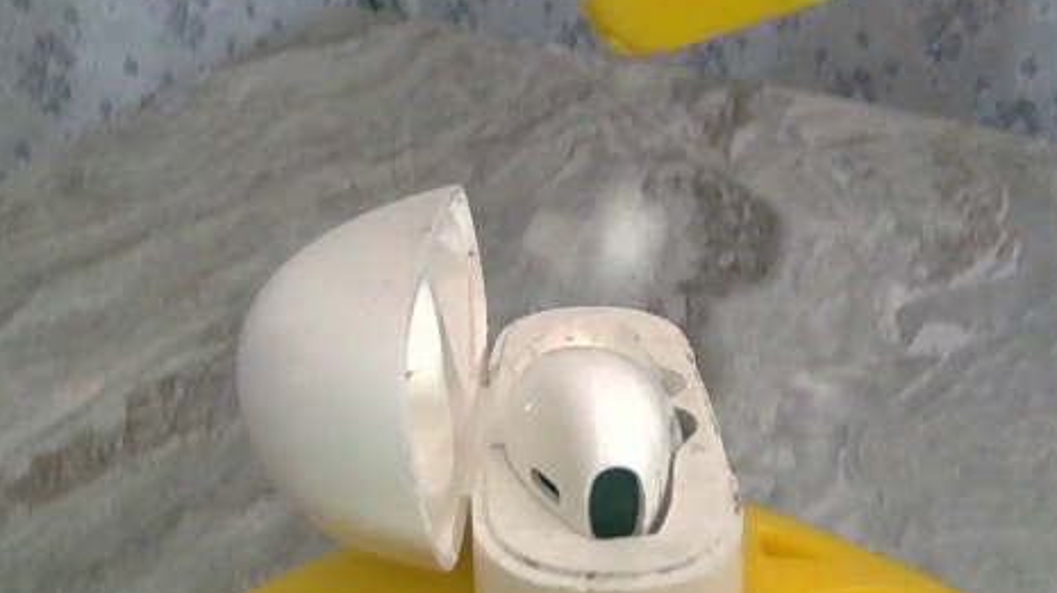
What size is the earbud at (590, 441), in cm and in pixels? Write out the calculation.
True span ≈ 1.2 cm
Opposite edges: (503, 422), (672, 459)
Span in the image = √((672 - 503)² + (459 - 422)²) = 173 px
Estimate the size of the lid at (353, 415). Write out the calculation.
True span ≈ 2.4 cm
Opposite edges: (340, 539), (377, 209)
Span in the image = √((377 - 340)² + (539 - 209)²) = 332 px
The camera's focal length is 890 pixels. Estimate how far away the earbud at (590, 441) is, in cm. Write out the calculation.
Depth = focal length × true span / span in the image = 890 × 1.2 / 173 = 6.2 cm
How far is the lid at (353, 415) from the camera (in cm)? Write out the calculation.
Depth = focal length × true span / span in the image = 890 × 2.4 / 332 = 6.4 cm
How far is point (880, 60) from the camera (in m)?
0.628
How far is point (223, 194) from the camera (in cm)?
49.0
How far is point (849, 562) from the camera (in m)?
0.069
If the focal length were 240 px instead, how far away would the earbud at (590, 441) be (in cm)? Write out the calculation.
Depth = focal length × true span / span in the image = 240 × 1.2 / 173 = 1.7 cm
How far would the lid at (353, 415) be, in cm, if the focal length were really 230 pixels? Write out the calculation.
Depth = focal length × true span / span in the image = 230 × 2.4 / 332 = 1.7 cm
